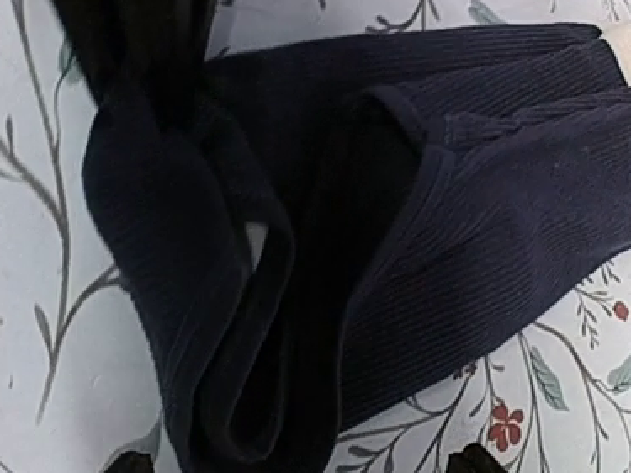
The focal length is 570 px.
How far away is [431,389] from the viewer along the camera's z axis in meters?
0.157

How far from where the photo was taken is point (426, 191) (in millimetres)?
129

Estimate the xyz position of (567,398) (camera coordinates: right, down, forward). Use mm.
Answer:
(85, 56, 178)

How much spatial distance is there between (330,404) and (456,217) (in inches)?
2.10

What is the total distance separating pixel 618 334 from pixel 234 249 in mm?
155

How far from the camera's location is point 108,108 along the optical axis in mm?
103

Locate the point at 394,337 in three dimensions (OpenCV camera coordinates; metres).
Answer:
(0.019, 0.025, 0.138)

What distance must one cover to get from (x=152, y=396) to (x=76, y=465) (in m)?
0.025

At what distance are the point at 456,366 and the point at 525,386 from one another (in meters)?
0.038

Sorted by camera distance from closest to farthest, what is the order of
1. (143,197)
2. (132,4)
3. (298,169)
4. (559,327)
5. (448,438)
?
(132,4) < (143,197) < (298,169) < (448,438) < (559,327)

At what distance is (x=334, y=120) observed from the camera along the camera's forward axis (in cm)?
13.9

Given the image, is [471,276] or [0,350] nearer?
[0,350]

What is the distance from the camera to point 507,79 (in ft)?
0.508

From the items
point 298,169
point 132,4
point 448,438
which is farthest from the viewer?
point 448,438

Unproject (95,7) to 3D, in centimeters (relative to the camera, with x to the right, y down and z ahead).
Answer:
(-3.8, -3.9, 8.8)

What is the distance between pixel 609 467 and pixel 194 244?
0.578 feet

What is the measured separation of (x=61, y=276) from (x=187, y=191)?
42mm

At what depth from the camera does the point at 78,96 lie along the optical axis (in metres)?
0.127

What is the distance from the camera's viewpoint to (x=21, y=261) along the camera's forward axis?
0.119 meters

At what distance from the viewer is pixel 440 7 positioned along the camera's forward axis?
17.2cm

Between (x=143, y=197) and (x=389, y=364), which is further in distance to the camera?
(x=389, y=364)

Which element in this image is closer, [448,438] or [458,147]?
[458,147]

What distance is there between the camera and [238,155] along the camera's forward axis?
11.6cm
